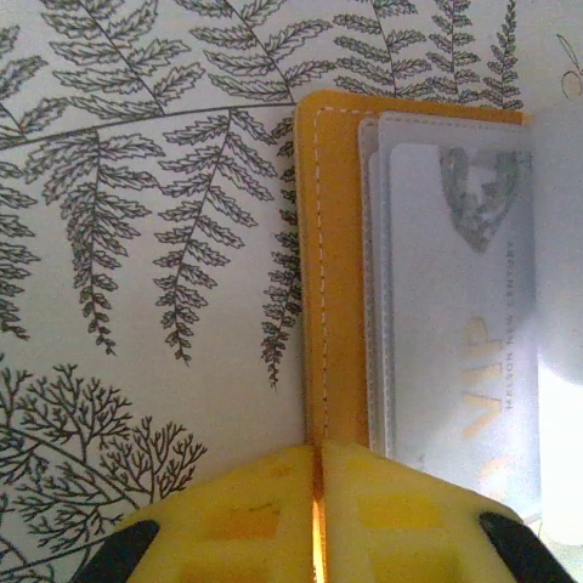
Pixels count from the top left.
[request] Quick one: gripper-relative move to the white VIP credit card, all three components (inches)?
[reply] right by 1.1, up by 0.7 and forward by 0.5
[request] Please estimate the fingertips' distance from the orange cover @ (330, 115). Answer in inches. Leave out the unit.
[reply] 2.6
